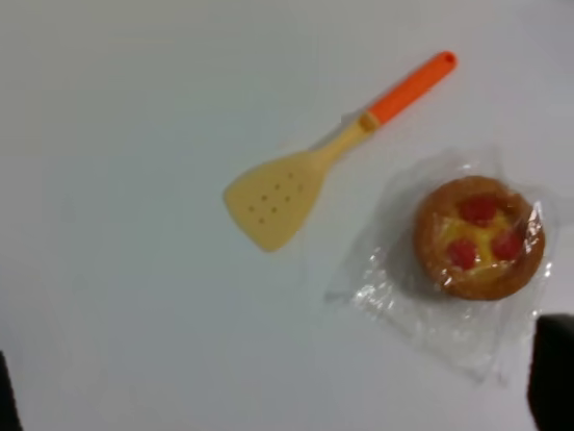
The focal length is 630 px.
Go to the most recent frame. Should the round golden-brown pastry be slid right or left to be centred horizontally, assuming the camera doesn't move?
left
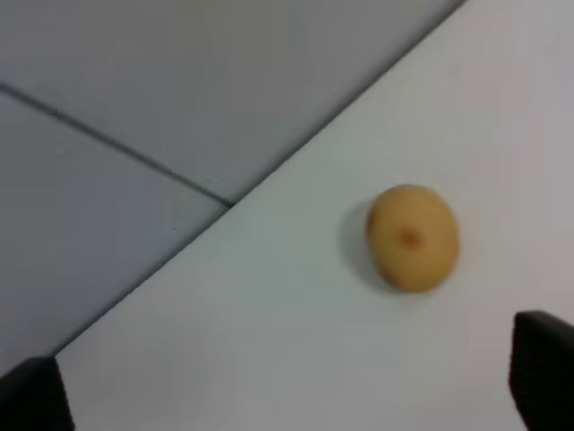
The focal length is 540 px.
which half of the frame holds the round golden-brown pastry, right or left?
right
